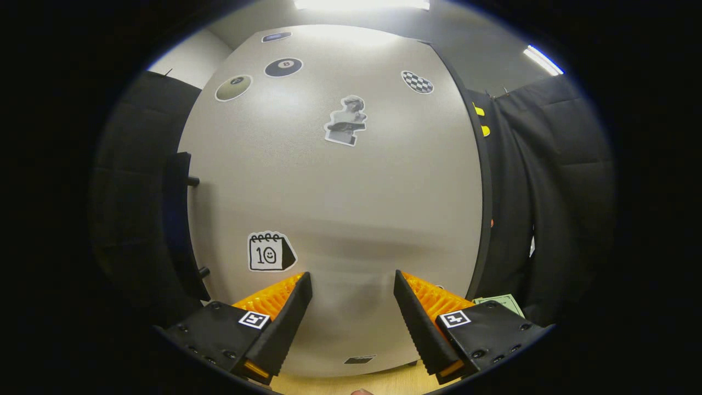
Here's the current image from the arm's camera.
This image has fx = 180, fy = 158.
Estimate the camera's range to the stickered door at pixel [340, 192]. (Use "absent" if it's out of view.) -> 13.6 cm
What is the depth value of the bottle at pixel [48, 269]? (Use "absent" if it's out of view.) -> absent
